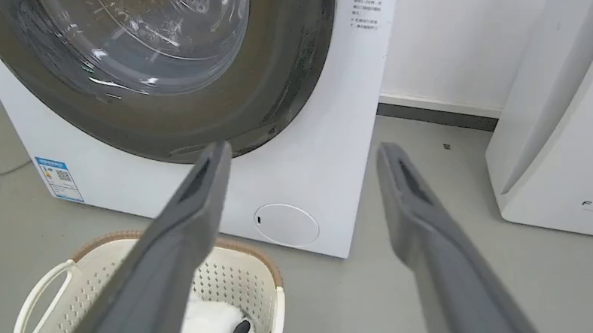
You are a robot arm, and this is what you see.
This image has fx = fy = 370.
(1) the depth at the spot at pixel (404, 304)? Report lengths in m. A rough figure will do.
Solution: Maybe 0.64 m.
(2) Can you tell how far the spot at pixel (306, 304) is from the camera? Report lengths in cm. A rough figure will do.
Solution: About 64 cm from the camera.
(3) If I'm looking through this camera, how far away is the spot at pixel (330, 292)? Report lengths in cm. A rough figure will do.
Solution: Depth: 66 cm.
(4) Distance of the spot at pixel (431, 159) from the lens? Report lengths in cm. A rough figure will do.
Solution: It's about 92 cm away.
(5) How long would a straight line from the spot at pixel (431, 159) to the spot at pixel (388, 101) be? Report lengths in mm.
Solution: Looks like 198 mm.
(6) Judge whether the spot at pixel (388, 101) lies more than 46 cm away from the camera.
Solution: Yes.
